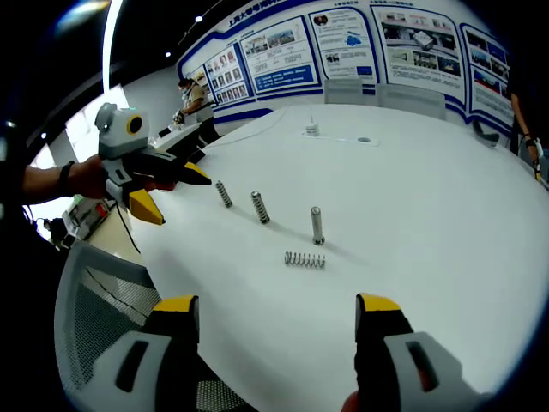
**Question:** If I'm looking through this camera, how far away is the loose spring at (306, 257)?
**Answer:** 229 millimeters

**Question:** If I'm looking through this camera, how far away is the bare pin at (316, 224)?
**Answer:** 216 millimeters

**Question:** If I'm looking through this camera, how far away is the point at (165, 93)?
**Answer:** 3111 millimeters

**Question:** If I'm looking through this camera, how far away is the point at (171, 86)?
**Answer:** 3155 millimeters

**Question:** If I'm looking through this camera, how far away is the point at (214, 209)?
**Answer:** 366 millimeters

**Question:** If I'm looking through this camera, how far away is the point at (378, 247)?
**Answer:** 210 millimeters

